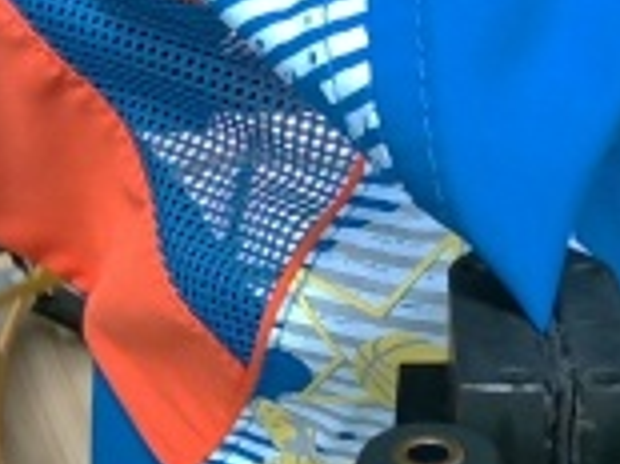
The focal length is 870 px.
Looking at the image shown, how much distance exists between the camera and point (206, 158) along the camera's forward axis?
13.3 centimetres

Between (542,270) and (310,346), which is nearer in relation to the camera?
(542,270)

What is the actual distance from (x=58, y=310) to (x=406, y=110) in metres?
0.372

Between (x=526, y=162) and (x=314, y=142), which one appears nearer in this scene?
(x=526, y=162)

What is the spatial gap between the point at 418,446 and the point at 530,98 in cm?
4.4

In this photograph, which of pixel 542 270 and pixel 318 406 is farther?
pixel 318 406

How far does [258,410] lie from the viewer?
0.457ft

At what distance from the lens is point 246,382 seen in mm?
139

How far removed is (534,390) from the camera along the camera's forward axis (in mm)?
77

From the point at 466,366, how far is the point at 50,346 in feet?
1.355

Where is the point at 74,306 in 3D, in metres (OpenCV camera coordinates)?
(-0.111, 0.036, 0.441)

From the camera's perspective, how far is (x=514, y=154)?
9.4cm

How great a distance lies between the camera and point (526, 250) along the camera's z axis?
92mm

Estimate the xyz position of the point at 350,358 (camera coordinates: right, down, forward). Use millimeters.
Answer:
(6, 19, 130)

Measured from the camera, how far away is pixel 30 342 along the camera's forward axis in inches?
18.39

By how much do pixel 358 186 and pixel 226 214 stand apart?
0.023 m

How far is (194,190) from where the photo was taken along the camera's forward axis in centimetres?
13.6
